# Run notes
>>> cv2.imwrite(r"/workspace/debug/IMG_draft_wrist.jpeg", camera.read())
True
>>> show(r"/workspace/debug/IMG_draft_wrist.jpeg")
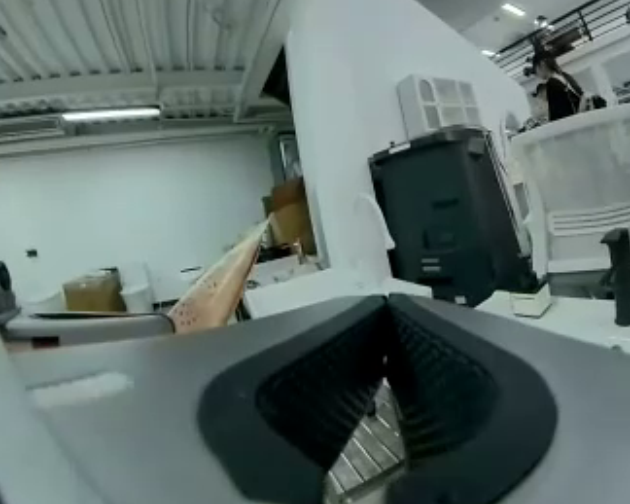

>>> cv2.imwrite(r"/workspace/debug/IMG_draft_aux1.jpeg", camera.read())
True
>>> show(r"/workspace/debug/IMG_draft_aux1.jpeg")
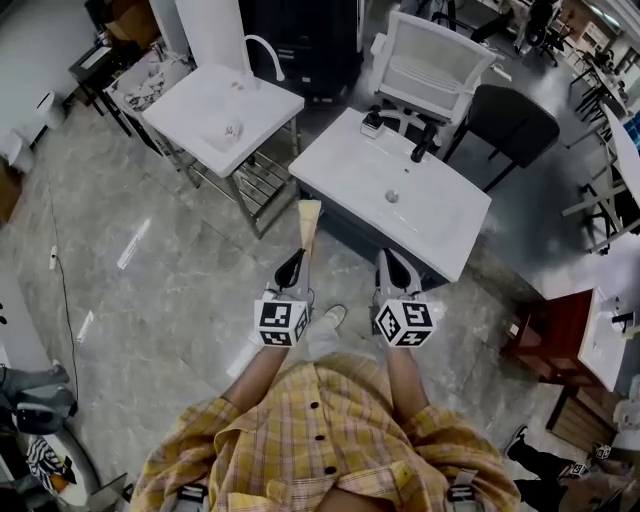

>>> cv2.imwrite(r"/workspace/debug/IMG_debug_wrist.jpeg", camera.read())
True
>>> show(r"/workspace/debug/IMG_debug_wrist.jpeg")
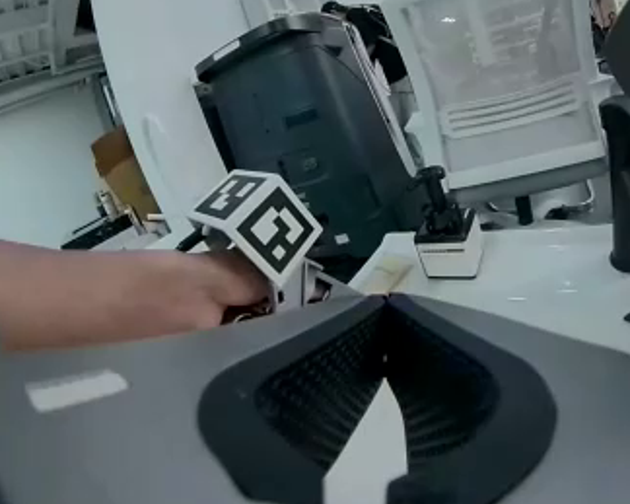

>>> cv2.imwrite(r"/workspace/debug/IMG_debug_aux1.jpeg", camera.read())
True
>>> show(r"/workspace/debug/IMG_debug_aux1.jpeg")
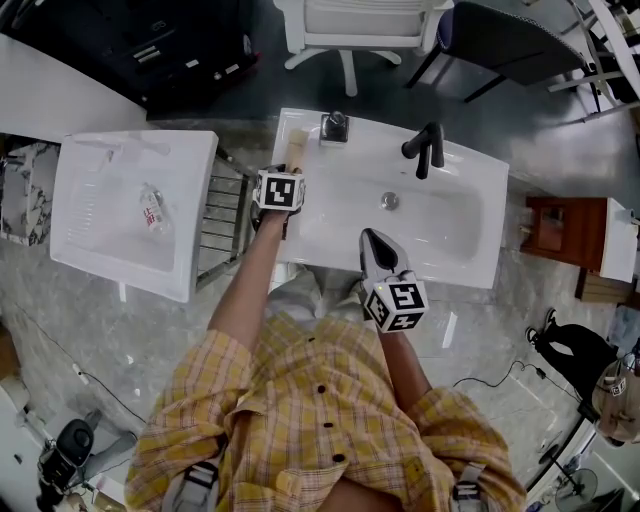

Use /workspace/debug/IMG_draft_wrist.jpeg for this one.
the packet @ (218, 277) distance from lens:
0.23 metres
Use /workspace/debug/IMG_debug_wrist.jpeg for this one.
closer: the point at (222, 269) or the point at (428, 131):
The point at (222, 269)
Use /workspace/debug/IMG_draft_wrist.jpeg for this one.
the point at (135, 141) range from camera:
4.05 metres
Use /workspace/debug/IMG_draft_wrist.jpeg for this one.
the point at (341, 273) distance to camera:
1.33 metres
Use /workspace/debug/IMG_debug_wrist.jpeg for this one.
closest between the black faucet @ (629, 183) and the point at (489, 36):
The black faucet @ (629, 183)
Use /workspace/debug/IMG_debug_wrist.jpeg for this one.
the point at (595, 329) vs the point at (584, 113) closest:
The point at (595, 329)
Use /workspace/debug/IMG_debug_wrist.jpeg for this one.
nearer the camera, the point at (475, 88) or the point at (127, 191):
The point at (475, 88)
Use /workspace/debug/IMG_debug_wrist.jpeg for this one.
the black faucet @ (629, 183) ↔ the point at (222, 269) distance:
0.33 metres
